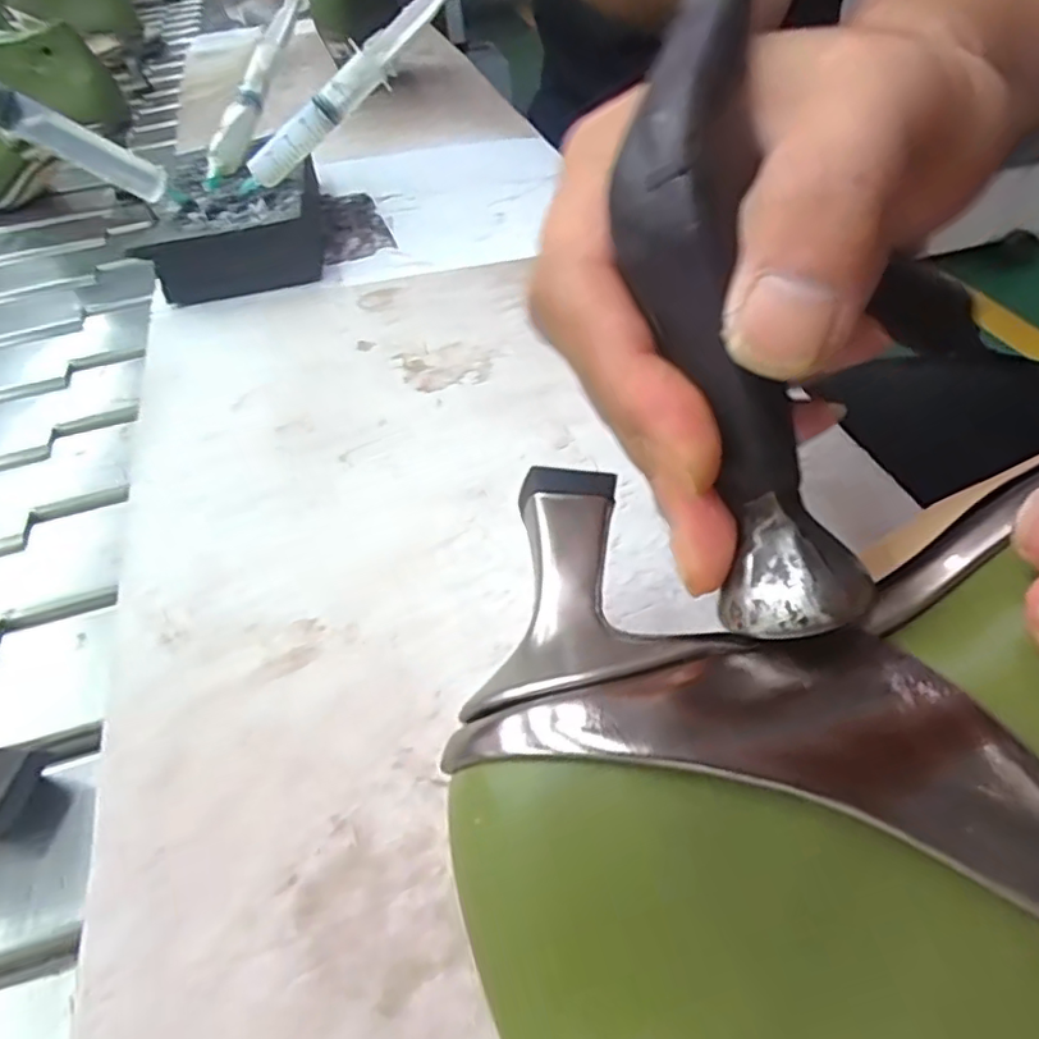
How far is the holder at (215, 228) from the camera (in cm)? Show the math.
Opposite edges: (130, 253), (325, 213)
Real size ≈ 10.1 cm
Size in pixels = √((325 − 130)² + (253 − 213)²) = 199 px
Focal length ≈ 730 px
Depth = focal length × real size / size in pixels = 730 × 10.1 / 199 = 37.1 cm
